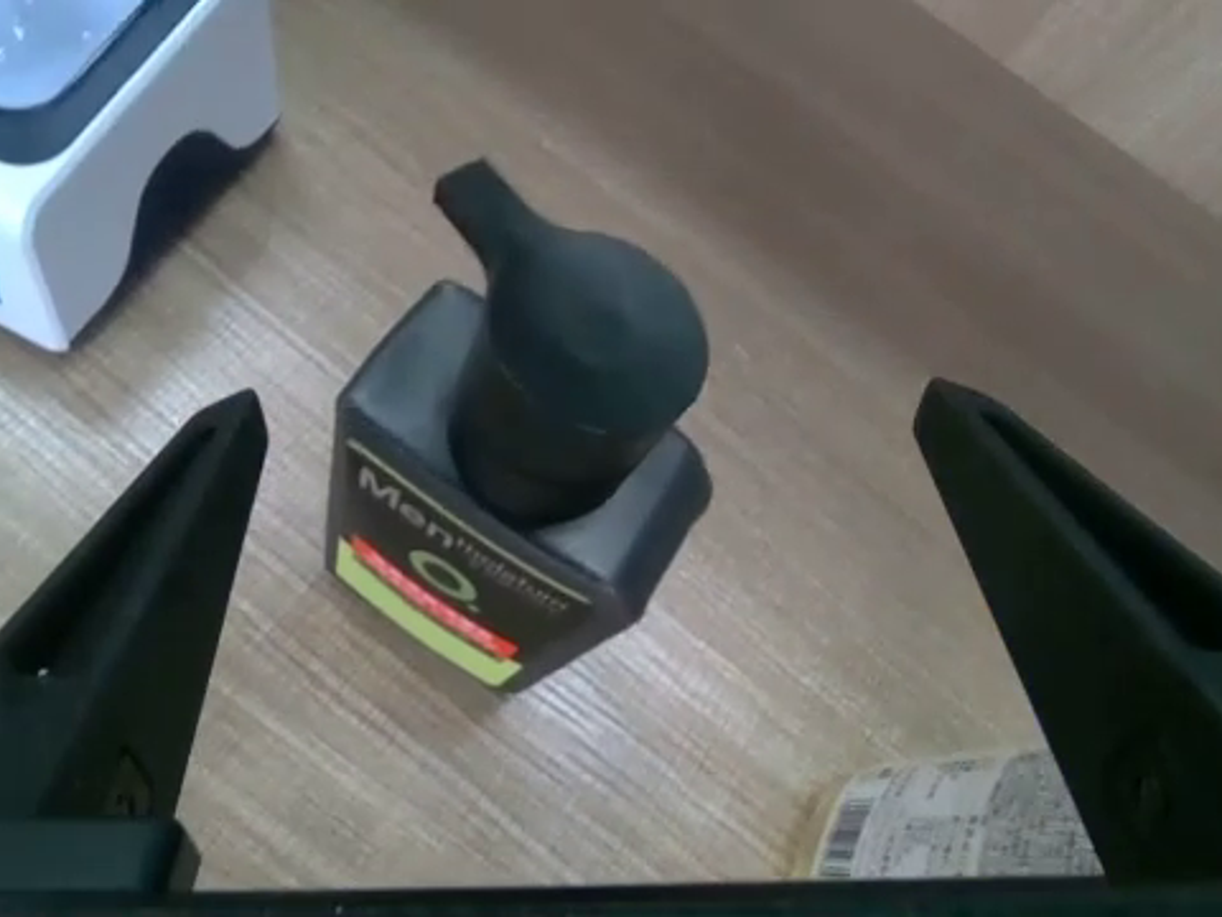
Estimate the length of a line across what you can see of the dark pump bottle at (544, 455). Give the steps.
Real size ≈ 6.5 cm
Edges: (369, 357), (684, 534)
Size in pixels = √((684 - 369)² + (534 - 357)²) = 361 px
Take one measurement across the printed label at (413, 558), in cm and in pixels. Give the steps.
Real size ≈ 5.0 cm
Edges: (344, 512), (539, 643)
Size in pixels = √((539 - 344)² + (643 - 512)²) = 235 px
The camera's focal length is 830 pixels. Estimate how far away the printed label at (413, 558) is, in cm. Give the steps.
Depth = focal length × real size / size in pixels = 830 × 5.0 / 235 = 17.7 cm
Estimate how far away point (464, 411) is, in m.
0.13
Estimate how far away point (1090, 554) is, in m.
0.09
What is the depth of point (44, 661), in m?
0.08
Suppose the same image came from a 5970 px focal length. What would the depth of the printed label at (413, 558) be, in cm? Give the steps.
Depth = focal length × real size / size in pixels = 5970 × 5.0 / 235 = 127.0 cm
